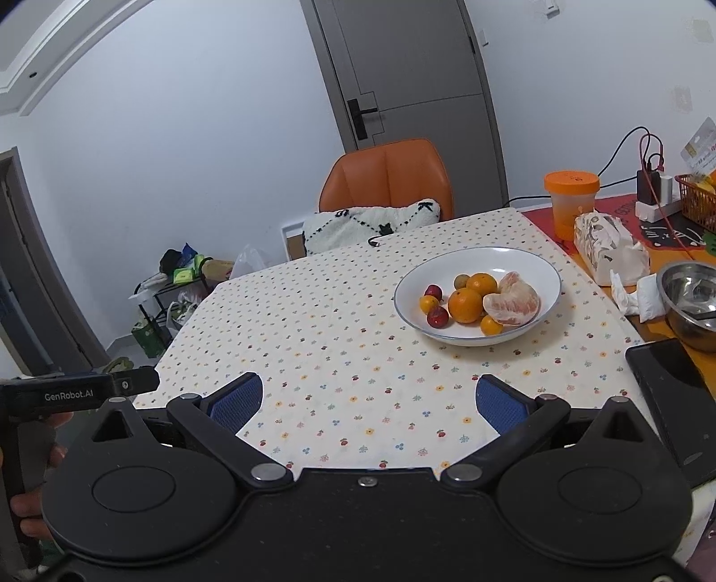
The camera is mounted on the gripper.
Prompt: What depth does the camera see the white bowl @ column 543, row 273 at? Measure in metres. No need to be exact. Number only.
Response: 0.38

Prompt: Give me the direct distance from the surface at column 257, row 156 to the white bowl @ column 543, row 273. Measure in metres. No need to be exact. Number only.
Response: 1.76

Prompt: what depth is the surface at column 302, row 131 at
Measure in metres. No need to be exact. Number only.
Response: 1.66

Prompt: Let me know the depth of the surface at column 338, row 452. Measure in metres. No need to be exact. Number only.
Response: 0.28

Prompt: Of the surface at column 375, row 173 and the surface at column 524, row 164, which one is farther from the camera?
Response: surface at column 524, row 164

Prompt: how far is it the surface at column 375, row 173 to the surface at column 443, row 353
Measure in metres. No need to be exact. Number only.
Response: 0.89

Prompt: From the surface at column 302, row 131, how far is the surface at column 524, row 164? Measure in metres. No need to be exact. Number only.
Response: 1.19

